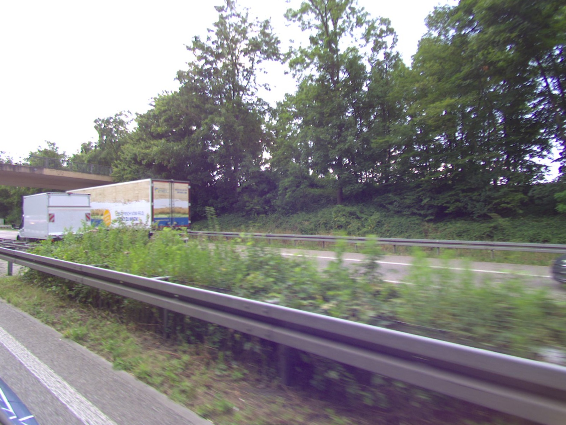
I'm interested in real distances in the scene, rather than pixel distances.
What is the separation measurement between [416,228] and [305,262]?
26.8 feet

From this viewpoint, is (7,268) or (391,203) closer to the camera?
(7,268)

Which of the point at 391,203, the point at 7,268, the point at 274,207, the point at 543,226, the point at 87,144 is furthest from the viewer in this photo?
the point at 87,144

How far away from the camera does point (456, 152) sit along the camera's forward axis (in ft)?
61.3

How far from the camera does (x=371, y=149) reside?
2352 cm

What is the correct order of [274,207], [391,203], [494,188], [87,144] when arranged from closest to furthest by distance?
[494,188] < [391,203] < [274,207] < [87,144]

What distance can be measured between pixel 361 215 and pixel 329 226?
7.11 feet

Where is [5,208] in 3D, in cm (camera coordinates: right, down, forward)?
(-5937, -76, 7448)

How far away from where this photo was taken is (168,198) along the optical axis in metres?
18.8

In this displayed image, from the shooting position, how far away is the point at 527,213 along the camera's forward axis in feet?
57.8

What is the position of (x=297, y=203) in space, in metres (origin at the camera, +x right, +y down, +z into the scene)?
(1.11, -0.71, 27.66)

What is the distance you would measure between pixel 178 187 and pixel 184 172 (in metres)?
14.7

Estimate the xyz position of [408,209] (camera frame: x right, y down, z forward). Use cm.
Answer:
(714, -20, 2021)

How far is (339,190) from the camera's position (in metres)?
25.3

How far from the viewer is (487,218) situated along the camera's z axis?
18.1 m

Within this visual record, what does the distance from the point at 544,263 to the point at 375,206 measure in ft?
36.2

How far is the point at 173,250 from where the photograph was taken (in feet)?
21.1

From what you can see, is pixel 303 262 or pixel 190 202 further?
pixel 190 202

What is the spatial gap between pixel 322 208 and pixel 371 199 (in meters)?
3.53

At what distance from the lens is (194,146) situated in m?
29.8

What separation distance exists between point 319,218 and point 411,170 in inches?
260

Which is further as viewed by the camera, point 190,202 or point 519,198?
point 190,202

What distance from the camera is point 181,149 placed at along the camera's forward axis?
93.7 ft
